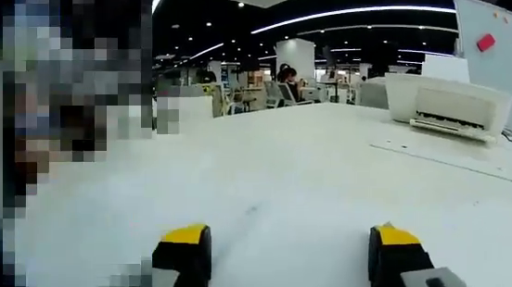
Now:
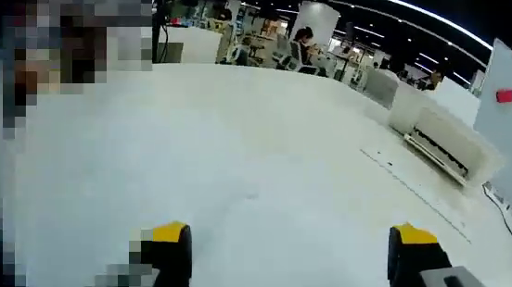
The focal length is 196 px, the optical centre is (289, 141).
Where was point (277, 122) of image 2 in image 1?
[279, 145]
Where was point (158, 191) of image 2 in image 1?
[166, 220]
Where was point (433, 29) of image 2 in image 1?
[401, 21]
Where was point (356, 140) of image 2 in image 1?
[363, 139]
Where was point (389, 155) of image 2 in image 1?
[400, 140]
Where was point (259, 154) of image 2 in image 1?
[265, 172]
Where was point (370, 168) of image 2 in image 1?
[384, 156]
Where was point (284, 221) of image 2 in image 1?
[303, 221]
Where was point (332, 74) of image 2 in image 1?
[327, 101]
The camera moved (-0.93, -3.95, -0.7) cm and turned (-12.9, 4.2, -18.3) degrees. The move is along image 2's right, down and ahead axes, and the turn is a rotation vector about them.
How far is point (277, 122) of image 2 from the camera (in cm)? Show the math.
In image 1: (279, 145)
Lens distortion: small
With the camera's turn undone = (279, 145) rotated by (12.9, -4.2, 18.3) degrees = (271, 95)
Parallax in y = 95 - 122 = -27 px
Pixels from centre = 95 - 141 = -46 px
Depth = (focal length · move down - pixels from centre · move ahead) / parallax = (196 · (-3.95) - (-46) · (-0.7)) / (-27) = (-774.2 - 32.2) / (-27) = -806.4 / (-27) = 29.9 cm
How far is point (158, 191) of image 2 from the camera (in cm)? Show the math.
In image 1: (166, 220)
Lens distortion: too large to triangulate
Depth by eye ≈ 12.6 cm
